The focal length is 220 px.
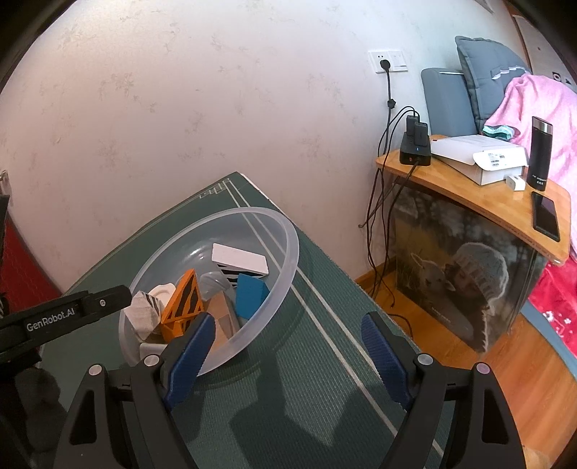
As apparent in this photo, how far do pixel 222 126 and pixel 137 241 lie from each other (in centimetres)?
35.1

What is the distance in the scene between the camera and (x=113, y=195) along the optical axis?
1.463ft

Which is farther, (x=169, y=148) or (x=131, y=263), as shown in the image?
(x=169, y=148)

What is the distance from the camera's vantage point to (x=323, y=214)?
0.699m

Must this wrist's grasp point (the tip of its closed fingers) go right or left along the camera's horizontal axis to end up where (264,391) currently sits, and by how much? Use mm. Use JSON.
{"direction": "left", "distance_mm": 19}

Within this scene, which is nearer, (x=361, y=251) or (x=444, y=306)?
(x=444, y=306)

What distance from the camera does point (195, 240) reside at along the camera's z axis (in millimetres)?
287

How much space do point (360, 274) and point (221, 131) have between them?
745 millimetres

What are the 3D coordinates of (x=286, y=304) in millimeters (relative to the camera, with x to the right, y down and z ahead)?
(-3, 44, 187)

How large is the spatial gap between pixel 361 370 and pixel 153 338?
0.580 ft

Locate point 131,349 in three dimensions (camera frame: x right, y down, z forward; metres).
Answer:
(-0.152, 0.092, 0.158)

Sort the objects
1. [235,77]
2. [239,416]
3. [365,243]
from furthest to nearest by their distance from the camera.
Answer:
1. [365,243]
2. [235,77]
3. [239,416]

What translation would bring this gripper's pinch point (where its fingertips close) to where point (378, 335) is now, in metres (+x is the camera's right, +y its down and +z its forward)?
(0.038, 0.000, -0.040)

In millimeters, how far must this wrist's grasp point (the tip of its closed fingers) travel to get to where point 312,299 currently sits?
57

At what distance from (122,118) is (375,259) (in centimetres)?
100.1

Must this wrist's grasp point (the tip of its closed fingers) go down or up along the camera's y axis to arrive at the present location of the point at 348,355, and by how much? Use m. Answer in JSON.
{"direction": "down", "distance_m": 0.034}

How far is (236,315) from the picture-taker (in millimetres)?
189

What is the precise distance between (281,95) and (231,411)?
0.632 meters

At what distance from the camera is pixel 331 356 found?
14.1 centimetres

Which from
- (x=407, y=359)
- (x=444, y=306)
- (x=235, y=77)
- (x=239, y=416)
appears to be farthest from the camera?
(x=444, y=306)

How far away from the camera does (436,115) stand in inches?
23.07

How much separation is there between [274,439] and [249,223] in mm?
236

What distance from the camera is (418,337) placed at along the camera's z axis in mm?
698

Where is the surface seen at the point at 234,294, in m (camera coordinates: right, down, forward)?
(-0.056, 0.041, 0.214)

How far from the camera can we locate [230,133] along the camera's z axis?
489 mm

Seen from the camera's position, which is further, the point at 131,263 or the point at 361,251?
the point at 361,251

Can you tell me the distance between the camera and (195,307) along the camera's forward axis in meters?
0.179
